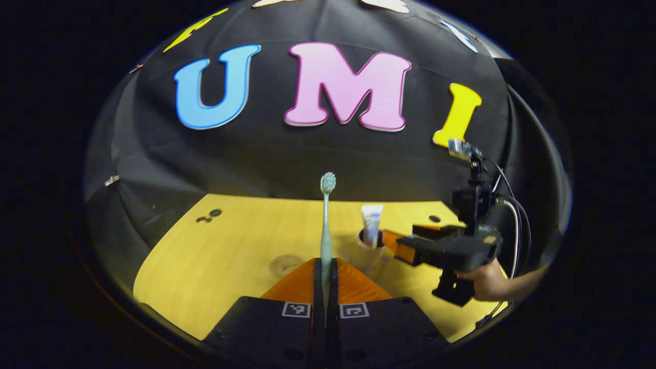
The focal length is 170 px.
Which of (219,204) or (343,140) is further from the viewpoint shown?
(219,204)

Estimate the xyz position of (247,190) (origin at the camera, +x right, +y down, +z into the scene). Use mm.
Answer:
(-312, 14, 588)

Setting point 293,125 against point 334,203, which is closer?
point 293,125

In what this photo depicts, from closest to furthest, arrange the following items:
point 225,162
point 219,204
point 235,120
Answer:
1. point 235,120
2. point 225,162
3. point 219,204

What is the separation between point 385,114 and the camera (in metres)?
0.426

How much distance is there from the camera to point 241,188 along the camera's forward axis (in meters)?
0.579

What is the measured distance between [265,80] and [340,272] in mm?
503

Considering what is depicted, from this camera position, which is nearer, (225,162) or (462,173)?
(225,162)

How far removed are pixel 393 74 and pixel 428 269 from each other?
63.6 cm

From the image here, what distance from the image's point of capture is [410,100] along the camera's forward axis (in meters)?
0.400

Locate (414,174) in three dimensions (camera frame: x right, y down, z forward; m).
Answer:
(0.330, -0.057, 0.558)

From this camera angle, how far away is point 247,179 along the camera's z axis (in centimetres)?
54.9

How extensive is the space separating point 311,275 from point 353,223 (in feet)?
1.425

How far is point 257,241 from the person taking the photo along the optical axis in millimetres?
409

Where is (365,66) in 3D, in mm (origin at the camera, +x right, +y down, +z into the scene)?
(107, -391, 337)

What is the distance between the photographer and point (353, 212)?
1.915ft

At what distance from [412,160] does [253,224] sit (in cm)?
59.4

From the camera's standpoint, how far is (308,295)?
0.250ft

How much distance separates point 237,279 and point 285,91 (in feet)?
1.806

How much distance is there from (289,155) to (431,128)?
493mm

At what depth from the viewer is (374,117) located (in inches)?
16.94

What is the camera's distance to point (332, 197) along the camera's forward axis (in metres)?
0.615

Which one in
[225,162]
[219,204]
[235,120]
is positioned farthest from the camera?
[219,204]
